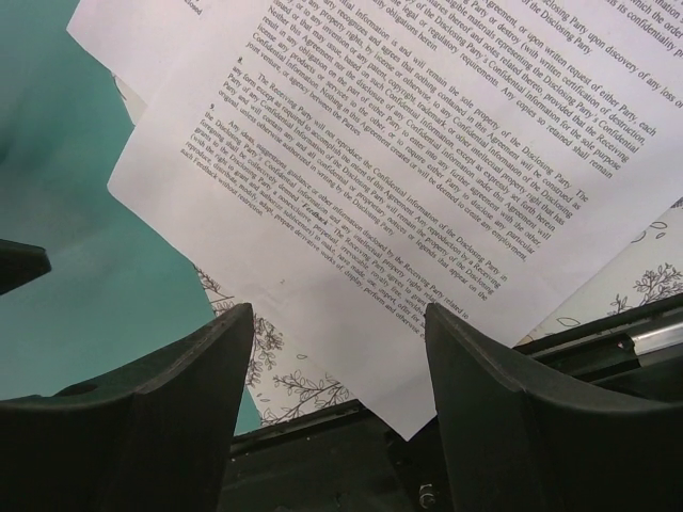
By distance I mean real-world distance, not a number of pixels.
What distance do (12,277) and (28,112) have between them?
0.10m

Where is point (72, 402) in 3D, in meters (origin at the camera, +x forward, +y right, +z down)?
(0.062, -0.041, 0.021)

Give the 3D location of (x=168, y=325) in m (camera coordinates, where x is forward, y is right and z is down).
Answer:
(0.238, -0.099, 0.037)

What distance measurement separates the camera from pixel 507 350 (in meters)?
0.10

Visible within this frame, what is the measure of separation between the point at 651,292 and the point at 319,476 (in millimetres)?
198

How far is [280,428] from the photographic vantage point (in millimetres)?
243

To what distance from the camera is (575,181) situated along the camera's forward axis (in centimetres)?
17.8

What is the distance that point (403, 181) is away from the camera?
192 millimetres

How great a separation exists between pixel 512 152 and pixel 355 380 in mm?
136

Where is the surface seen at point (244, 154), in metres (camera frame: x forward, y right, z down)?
(0.203, -0.047, -0.052)

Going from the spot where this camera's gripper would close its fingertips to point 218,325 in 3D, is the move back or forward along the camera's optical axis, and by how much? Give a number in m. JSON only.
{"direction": "back", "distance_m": 0.031}

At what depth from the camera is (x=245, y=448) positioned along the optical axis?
0.25 m

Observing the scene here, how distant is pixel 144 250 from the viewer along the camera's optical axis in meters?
0.23

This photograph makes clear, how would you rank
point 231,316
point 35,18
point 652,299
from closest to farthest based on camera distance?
point 231,316, point 652,299, point 35,18

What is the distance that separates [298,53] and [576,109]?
121mm

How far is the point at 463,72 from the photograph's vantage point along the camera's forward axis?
176mm

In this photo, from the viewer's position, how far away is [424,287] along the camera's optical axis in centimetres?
20.3

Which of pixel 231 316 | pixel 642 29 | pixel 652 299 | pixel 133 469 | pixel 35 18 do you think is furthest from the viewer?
pixel 35 18

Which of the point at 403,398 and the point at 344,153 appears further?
the point at 403,398

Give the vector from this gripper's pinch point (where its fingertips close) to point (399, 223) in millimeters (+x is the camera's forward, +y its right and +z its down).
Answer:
(48, 29, -37)

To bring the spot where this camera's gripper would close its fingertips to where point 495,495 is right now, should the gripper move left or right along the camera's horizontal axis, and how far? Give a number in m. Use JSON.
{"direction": "right", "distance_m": 0.032}

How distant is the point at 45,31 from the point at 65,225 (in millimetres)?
99

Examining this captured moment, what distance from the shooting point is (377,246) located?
20.2 cm

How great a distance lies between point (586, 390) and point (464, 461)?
0.126 ft

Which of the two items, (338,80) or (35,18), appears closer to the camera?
(338,80)

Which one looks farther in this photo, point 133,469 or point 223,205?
point 223,205

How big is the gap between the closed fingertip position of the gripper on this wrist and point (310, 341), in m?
0.08
